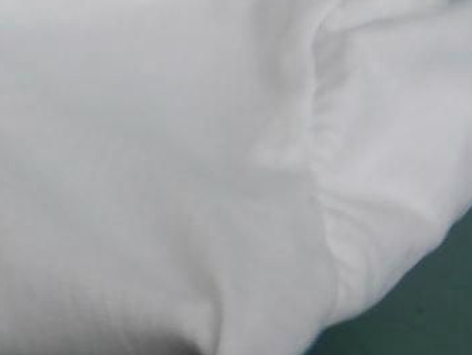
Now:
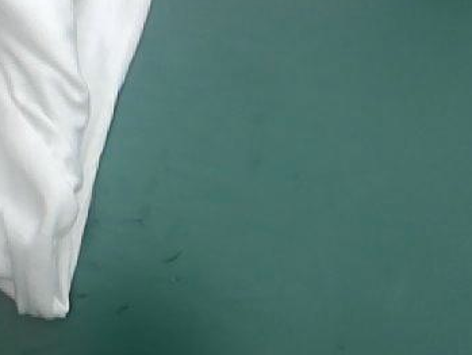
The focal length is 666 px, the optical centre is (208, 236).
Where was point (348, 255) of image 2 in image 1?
out of view
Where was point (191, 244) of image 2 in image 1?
out of view
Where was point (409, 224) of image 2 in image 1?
out of view
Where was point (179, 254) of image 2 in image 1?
out of view
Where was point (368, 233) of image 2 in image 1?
out of view
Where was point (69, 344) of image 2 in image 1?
out of view
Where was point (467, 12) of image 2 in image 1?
out of view
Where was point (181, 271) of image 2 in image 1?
out of view
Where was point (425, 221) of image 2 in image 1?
out of view
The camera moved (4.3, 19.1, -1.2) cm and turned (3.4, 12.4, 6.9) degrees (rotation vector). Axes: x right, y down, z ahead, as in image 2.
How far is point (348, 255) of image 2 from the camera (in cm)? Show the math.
In image 1: out of view, so can't triangulate
Estimated depth ~ 31.6 cm
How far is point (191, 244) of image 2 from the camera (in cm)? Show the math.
In image 1: out of view, so can't triangulate
Estimated depth ~ 30.7 cm
